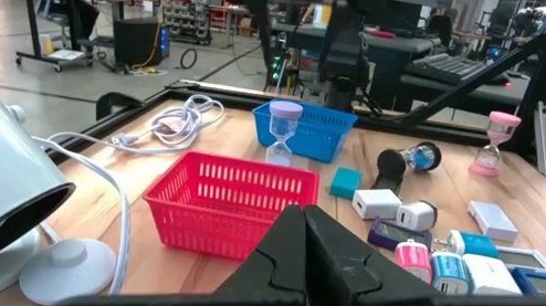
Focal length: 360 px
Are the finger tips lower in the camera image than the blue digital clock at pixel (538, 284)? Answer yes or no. no
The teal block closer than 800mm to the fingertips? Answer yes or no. yes
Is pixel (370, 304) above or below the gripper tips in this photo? below
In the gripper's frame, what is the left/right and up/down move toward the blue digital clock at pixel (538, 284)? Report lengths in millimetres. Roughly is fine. right: 238mm / down: 169mm
